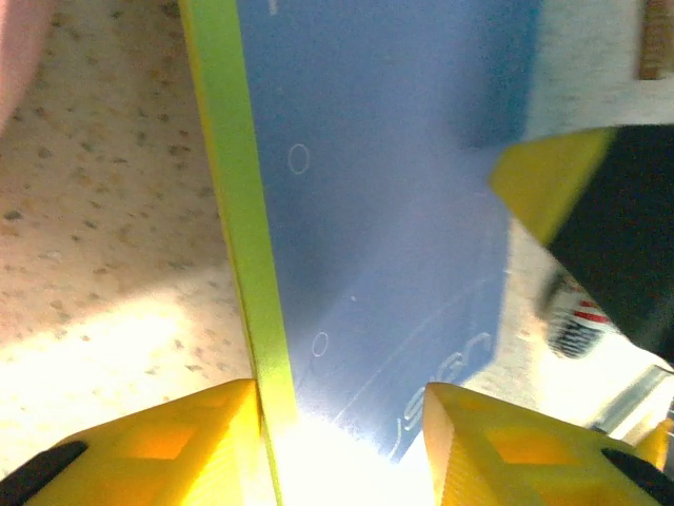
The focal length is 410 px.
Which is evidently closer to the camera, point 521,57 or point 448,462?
point 448,462

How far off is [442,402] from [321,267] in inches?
2.34

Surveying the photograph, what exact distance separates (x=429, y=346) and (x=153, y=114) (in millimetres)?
141

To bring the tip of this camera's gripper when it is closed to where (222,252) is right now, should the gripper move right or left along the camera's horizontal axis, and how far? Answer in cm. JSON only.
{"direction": "left", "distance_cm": 3.5}

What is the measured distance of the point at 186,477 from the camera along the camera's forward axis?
0.184ft

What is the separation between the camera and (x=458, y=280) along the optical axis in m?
0.181

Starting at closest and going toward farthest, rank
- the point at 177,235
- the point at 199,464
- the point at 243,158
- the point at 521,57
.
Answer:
the point at 199,464
the point at 243,158
the point at 177,235
the point at 521,57

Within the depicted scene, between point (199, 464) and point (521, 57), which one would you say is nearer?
point (199, 464)

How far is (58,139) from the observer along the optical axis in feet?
0.292

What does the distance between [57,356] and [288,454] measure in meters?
0.068

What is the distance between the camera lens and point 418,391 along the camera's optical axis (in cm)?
18.9

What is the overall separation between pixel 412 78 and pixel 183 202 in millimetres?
80

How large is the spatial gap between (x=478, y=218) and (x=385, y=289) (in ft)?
0.189

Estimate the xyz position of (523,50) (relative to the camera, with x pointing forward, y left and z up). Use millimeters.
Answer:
(160, -74, 80)

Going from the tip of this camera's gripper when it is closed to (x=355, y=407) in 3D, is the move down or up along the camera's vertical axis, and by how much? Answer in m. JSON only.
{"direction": "down", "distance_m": 0.026}

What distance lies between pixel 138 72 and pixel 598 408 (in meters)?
0.439

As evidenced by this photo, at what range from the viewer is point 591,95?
0.654ft

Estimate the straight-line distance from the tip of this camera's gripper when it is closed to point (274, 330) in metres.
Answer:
0.024

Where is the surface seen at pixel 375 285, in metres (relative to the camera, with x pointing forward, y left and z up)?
(0.145, -0.014, -0.012)

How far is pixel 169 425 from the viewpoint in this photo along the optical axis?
71 mm

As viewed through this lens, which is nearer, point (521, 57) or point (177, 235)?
point (177, 235)

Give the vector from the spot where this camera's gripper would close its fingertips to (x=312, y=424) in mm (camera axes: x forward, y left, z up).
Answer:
(52, 10, -27)

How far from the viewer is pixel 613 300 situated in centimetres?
10.4

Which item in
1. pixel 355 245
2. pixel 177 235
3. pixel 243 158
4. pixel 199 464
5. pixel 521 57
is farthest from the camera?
pixel 521 57

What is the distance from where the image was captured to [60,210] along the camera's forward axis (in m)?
0.094

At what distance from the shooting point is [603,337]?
21.9 cm

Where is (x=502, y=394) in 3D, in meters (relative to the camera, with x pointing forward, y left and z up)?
(0.252, -0.102, -0.088)
